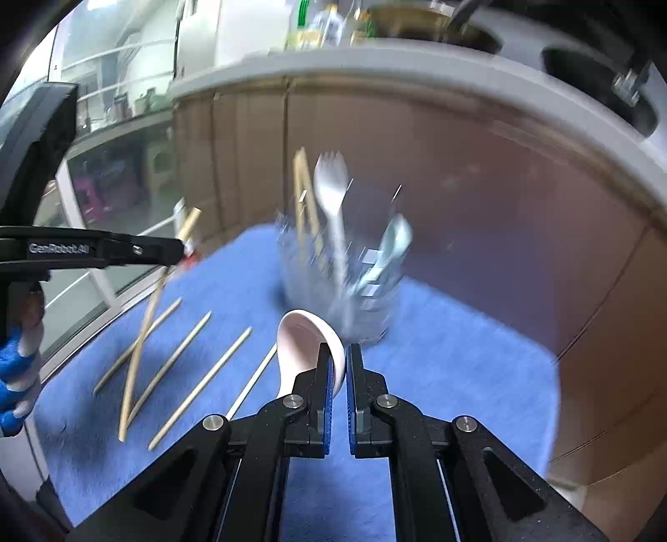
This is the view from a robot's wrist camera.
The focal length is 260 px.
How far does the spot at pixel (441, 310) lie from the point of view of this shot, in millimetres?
About 347 millimetres.
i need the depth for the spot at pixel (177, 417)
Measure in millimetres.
About 202 millimetres.
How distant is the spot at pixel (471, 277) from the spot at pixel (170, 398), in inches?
Around 15.9 inches, point to point.
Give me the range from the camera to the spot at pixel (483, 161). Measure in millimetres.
The spot at pixel (483, 161) sits about 234 millimetres away.
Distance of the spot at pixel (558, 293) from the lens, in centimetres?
I'd say 24.7 centimetres.
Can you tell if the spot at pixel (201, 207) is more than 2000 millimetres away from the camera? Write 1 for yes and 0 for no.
0
